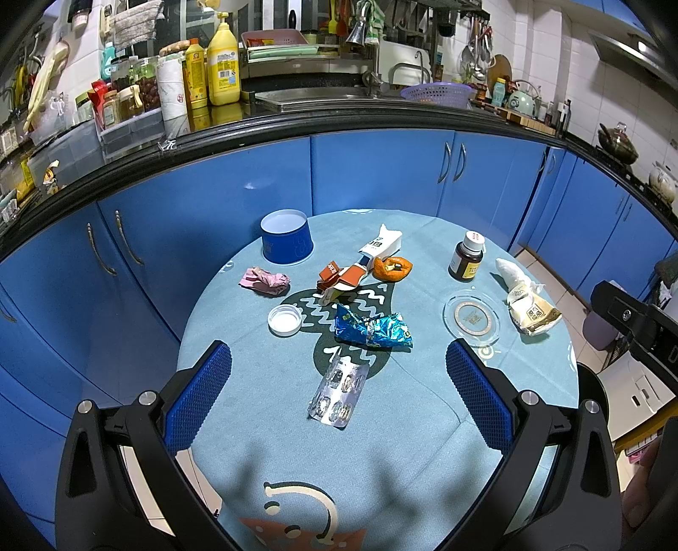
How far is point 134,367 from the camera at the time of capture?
48.9 centimetres

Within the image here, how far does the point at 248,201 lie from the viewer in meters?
0.411

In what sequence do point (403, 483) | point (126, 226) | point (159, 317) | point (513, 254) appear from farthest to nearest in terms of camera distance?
point (513, 254) → point (159, 317) → point (126, 226) → point (403, 483)

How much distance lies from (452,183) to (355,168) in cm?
32.6

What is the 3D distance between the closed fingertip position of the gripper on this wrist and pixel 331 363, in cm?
15.1

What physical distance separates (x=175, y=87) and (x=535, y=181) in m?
1.426

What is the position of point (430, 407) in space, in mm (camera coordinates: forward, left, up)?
(230, -94, -136)

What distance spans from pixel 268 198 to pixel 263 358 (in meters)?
0.275

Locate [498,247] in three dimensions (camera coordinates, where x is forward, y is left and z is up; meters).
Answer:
(0.434, -0.309, 0.049)

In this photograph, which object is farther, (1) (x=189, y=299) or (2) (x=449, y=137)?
(2) (x=449, y=137)

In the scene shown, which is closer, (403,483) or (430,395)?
(403,483)

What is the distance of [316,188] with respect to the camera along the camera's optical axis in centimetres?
46.4

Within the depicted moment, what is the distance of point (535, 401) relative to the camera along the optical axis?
0.059 meters

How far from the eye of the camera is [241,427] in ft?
0.692

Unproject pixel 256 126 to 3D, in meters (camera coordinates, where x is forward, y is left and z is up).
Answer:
(0.338, 0.124, 0.222)

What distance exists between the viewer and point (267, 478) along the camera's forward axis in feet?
0.576

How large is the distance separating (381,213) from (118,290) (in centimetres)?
53.6

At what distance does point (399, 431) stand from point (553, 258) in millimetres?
1650

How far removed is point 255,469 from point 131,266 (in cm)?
39.2

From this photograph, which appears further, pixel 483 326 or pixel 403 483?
pixel 483 326

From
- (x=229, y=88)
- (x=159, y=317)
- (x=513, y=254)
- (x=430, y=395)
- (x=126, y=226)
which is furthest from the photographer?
(x=513, y=254)

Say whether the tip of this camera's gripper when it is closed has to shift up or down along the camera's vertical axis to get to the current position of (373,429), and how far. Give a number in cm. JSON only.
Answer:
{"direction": "down", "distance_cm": 11.4}

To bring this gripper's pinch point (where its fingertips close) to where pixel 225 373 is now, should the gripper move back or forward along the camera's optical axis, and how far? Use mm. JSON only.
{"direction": "back", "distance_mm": 31}

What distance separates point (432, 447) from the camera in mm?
198

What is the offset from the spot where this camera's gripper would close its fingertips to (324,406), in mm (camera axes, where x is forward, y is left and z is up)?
(102, 13, -96)

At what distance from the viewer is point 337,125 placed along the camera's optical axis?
0.396 m

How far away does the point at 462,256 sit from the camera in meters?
0.340
